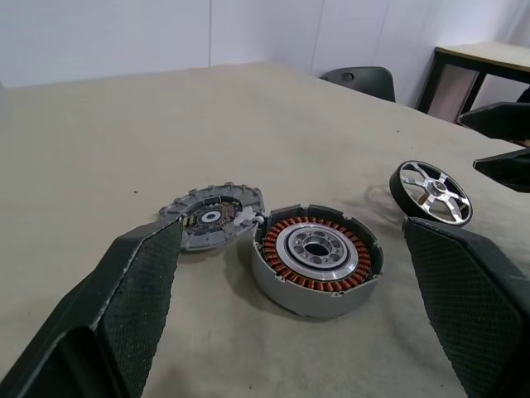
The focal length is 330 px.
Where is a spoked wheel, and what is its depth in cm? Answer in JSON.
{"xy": [427, 194], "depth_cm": 31.0}
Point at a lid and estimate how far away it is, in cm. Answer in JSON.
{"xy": [218, 213], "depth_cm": 27.2}
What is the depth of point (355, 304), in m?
0.212
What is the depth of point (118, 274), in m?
0.066
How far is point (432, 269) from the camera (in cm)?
8.7
